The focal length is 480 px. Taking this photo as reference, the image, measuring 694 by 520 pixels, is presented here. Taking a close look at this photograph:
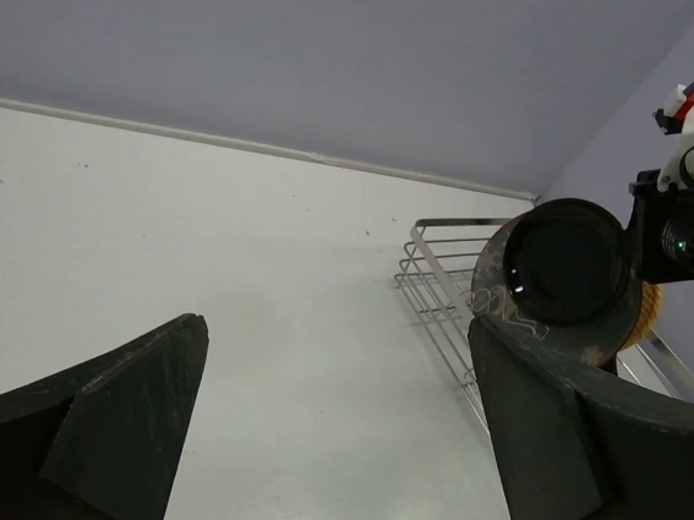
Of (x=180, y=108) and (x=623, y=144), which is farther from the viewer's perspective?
(x=623, y=144)

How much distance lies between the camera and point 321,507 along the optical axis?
1.346 feet

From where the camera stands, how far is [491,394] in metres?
0.129

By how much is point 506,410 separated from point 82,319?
43.6cm

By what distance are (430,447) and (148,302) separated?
32.7 cm

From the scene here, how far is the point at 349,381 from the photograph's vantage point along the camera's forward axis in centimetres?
51.8

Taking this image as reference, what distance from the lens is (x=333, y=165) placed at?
0.816m

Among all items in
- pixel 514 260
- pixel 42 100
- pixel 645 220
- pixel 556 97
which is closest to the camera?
pixel 645 220

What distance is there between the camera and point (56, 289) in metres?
0.457

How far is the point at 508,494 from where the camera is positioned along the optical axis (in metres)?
0.114

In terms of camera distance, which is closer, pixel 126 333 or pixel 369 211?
pixel 126 333

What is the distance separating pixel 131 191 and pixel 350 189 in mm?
333

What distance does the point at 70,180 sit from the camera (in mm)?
558

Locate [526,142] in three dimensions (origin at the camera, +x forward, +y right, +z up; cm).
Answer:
(93.8, 35.6, 23.2)

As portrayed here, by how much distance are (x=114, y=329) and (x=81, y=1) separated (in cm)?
40.5

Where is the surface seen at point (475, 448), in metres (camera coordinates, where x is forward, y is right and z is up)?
(0.522, 0.142, -0.209)

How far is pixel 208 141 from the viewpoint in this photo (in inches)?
28.46

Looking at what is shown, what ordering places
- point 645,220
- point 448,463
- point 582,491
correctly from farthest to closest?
point 448,463, point 645,220, point 582,491

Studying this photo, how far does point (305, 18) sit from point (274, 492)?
58.4 centimetres

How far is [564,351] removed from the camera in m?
0.554

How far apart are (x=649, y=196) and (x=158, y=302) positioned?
46.5 cm

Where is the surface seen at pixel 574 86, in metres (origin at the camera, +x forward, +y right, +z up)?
(0.860, 0.414, 0.316)

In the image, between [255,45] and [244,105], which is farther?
[244,105]
